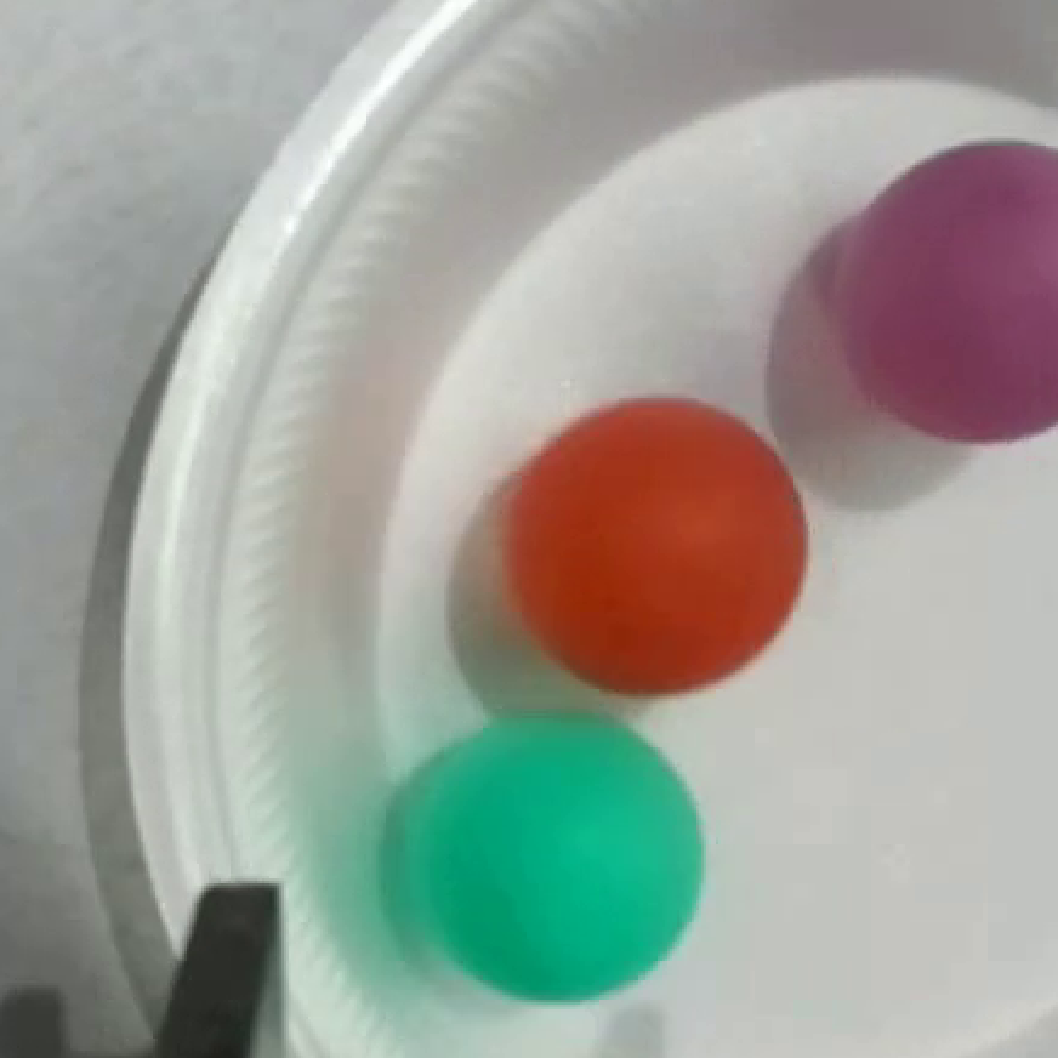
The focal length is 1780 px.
Operator: If the camera image is displayed rotated a half-turn, which side, right or left, would the red ball located at [656, 547] be on relative to the purple ball located at [996, 292]?
Robot: right
Operator: To make the centring error on the purple ball located at [996, 292] worse, should the camera be rotated left or right?
Robot: left
Operator: If y grows downward from the top of the photo, does the red ball located at [656, 547] have a smaller y than the green ball located at [554, 857]?
Robot: yes
Operator: If the picture were flipped upside down, would the green ball located at [554, 857] be above the purple ball located at [996, 292]?
Robot: yes
